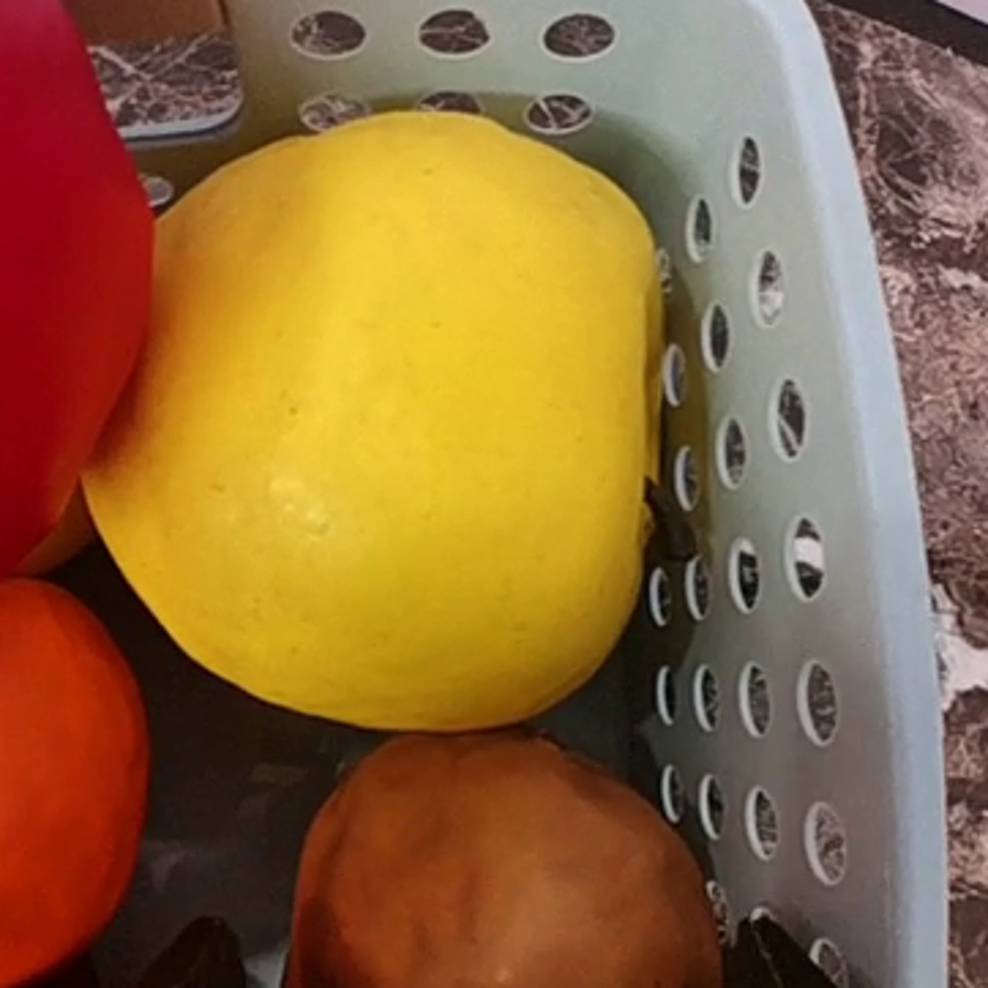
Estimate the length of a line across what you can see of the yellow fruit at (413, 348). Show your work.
True size ≈ 6.6 cm
Edges: (311, 712), (479, 119)
Apparent size = √((479 − 311)² + (712 − 119)²) = 616 px
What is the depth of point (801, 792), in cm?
9.2
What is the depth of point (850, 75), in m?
0.187
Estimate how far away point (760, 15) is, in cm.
8.7
